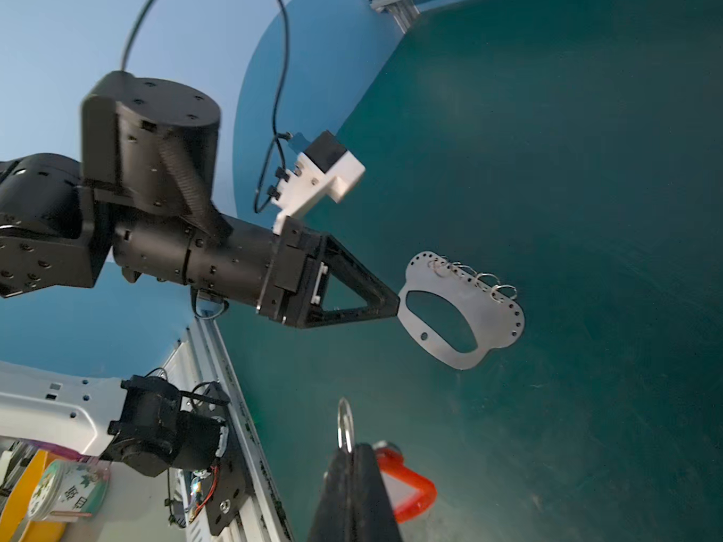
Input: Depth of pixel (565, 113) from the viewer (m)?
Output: 0.385 metres
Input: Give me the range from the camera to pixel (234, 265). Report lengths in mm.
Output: 234 millimetres
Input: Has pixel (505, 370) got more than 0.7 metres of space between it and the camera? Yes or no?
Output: no
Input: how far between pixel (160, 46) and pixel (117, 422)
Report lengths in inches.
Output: 20.9 inches
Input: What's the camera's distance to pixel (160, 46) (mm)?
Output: 560 millimetres
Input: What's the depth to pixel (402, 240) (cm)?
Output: 45.7 centimetres
